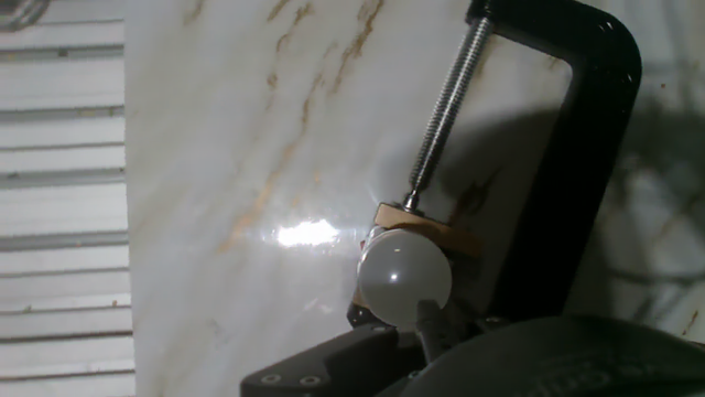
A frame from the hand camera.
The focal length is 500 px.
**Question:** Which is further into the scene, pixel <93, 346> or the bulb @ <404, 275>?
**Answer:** pixel <93, 346>

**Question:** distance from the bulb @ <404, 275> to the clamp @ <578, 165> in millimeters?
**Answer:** 180

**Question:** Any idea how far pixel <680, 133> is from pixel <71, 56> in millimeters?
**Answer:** 453

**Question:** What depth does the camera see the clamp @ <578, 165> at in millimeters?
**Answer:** 356

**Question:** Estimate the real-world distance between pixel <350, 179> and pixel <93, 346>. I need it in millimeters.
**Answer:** 223

